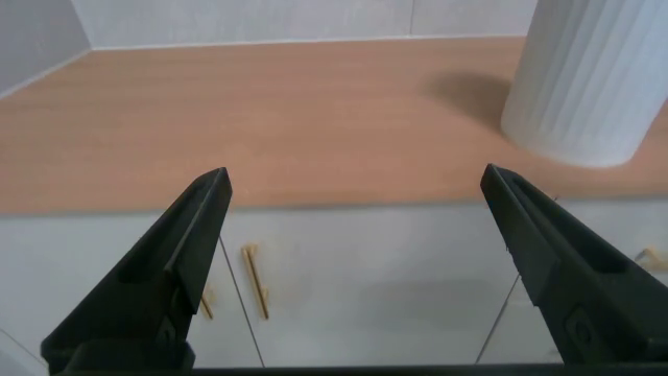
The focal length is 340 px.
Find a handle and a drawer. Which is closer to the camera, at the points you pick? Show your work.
Handle: at (248, 250), depth: about 41.2 cm
Drawer: at (388, 278), depth: about 47.5 cm
Comparison: 41.2 < 47.5
Closer: handle
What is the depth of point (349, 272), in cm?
46.1
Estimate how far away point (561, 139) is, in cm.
38.5
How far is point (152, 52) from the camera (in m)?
0.786
